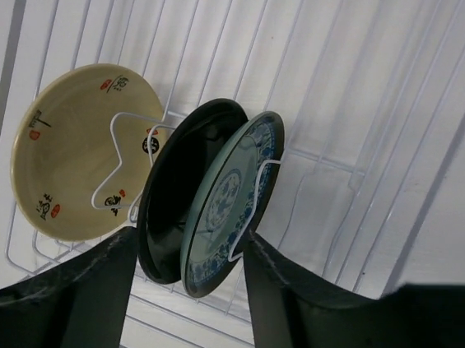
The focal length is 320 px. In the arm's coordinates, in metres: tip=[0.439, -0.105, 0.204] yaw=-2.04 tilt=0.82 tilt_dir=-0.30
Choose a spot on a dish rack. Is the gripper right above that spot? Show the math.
Dish rack: at (361, 77)
Where the gripper would land: (204, 224)
Error right in the picture ≈ 0.118 m
Error up in the picture ≈ 0.117 m
Picture right, in the arm's axes = (cos(yaw), sin(yaw)) = (cos(-2.04), sin(-2.04)) = (-0.452, -0.892)
Picture up, in the arm's axes = (-sin(yaw), cos(yaw)) = (0.892, -0.452)
Move = error right · picture right + error up · picture up = 0.118 · (-0.452, -0.892) + 0.117 · (0.892, -0.452) = (0.051, -0.158) m
Goal = tip + move = (0.439, -0.105) + (0.051, -0.158) = (0.490, -0.263) m
Distance to move = √(0.051² + (-0.158)²) = 0.166 m
Lined up (within 0.02 m)? 0.166 ≥ 0.02, so no
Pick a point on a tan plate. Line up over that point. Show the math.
Tan plate: at (63, 154)
Where the gripper would land: (204, 224)
Error right in the picture ≈ -0.119 m
Error up in the picture ≈ 0.044 m
Picture right, in the arm's axes = (cos(yaw), sin(yaw)) = (cos(-2.04), sin(-2.04)) = (-0.452, -0.892)
Picture up, in the arm's axes = (-sin(yaw), cos(yaw)) = (0.892, -0.452)
Move = error right · picture right + error up · picture up = -0.119 · (-0.452, -0.892) + 0.044 · (0.892, -0.452) = (0.093, 0.086) m
Goal = tip + move = (0.439, -0.105) + (0.093, 0.086) = (0.532, -0.019) m
Distance to move = √(0.093² + 0.086²) = 0.127 m
Lined up already (within 0.02 m)? 0.127 ≥ 0.02, so no
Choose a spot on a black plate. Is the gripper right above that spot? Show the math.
Black plate: at (188, 154)
Where the gripper would land: (204, 224)
Error right in the picture ≈ -0.014 m
Error up in the picture ≈ 0.042 m
Picture right, in the arm's axes = (cos(yaw), sin(yaw)) = (cos(-2.04), sin(-2.04)) = (-0.452, -0.892)
Picture up, in the arm's axes = (-sin(yaw), cos(yaw)) = (0.892, -0.452)
Move = error right · picture right + error up · picture up = -0.014 · (-0.452, -0.892) + 0.042 · (0.892, -0.452) = (0.044, -0.006) m
Goal = tip + move = (0.439, -0.105) + (0.044, -0.006) = (0.483, -0.111) m
Distance to move = √(0.044² + (-0.006)²) = 0.044 m
Lined up (within 0.02 m)? 0.044 ≥ 0.02, so no
